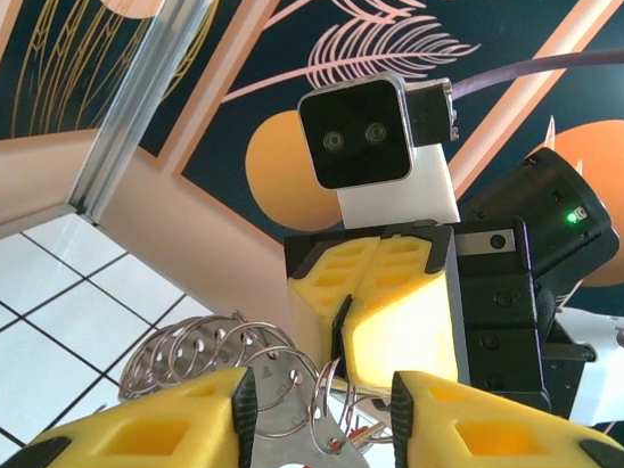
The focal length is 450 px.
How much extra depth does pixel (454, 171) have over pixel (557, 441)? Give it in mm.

548

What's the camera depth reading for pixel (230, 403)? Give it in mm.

75

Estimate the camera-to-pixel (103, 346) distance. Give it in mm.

486

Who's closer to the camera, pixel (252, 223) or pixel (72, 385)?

pixel (72, 385)

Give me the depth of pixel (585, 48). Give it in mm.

538

